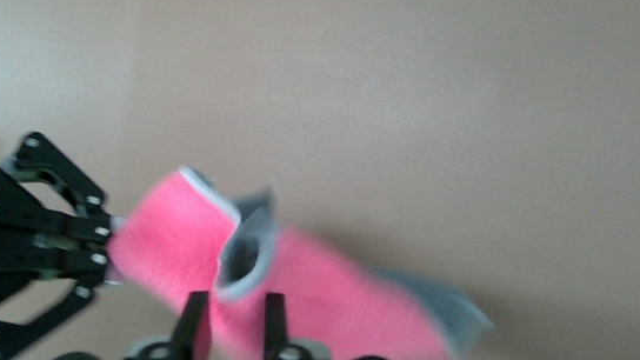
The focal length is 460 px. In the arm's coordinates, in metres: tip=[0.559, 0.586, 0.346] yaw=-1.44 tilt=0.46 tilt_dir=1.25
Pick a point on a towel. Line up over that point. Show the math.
Towel: pixel (299, 294)
Spot straight below the gripper: (242, 317)
Gap right in the image ≈ 0.008 m
Gap up in the image ≈ 0.000 m
Image right, in the arm's axes = (cos(yaw), sin(yaw)) = (cos(-1.44), sin(-1.44)) = (0.130, -0.991)
Image up, in the arm's axes = (-sin(yaw), cos(yaw)) = (0.991, 0.130)
Move = gap right × image right + gap up × image up = 0.008 × (0.130, -0.991) + 0.000 × (0.991, 0.130) = (0.001, -0.008) m
New position = tip + move = (0.559, 0.586) + (0.001, -0.008) = (0.560, 0.578) m
Distance to move = √(0.001² + (-0.008)²) = 0.008 m
Lined up before the move (within 0.02 m)? 0.008 < 0.02, so yes
